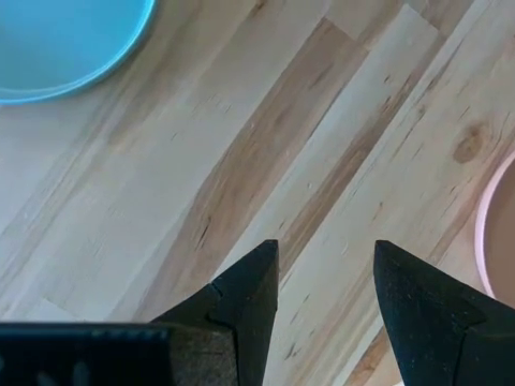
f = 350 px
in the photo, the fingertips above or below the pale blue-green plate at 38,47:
below
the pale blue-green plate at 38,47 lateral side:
left
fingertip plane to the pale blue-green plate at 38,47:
0.149 metres
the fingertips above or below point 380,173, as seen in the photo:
below
